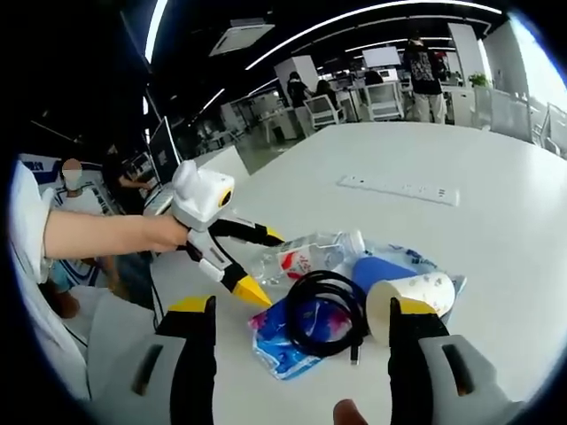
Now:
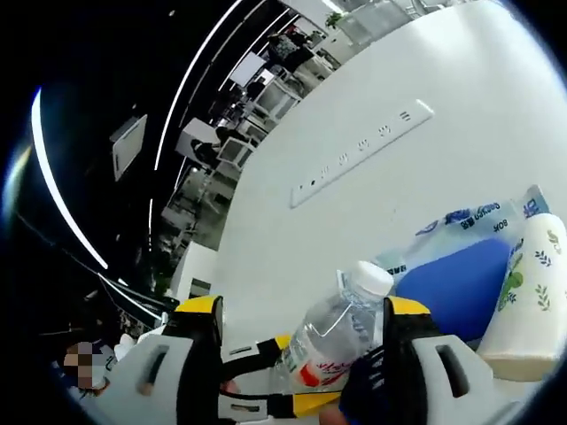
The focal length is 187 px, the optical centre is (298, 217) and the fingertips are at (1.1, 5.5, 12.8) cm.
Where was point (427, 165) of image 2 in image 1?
[424, 223]
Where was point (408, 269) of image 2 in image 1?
[373, 255]
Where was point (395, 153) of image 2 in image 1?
[415, 205]
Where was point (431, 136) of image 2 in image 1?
[441, 214]
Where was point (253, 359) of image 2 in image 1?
[250, 229]
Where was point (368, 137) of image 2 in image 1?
[412, 185]
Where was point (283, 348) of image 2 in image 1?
[277, 237]
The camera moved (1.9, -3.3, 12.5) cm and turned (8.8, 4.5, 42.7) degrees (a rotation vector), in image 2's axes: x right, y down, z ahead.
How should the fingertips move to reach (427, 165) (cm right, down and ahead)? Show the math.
Match in image 1: (424, 223)
Lens distortion: too large to triangulate
Depth by eye ≈ 16.7 cm
Right of the camera ≈ 14.4 cm
Down from the camera ≈ -5.8 cm
Offset = (right, down, depth) - fingertips = (14.4, -5.8, 16.7) - (1.1, 5.5, 12.8) = (13.3, -11.3, 3.9) cm
Would the fingertips close on that exact spot? no
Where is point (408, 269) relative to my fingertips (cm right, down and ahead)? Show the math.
Match in image 1: (373, 255)
Lens distortion: too large to triangulate
Depth by eye ≈ 13.7 cm
Right of the camera ≈ 9.5 cm
Down from the camera ≈ 4.5 cm
Offset = (right, down, depth) - fingertips = (9.5, 4.5, 13.7) - (1.1, 5.5, 12.8) = (8.4, -1.0, 0.9) cm
Would the fingertips close on that exact spot? no
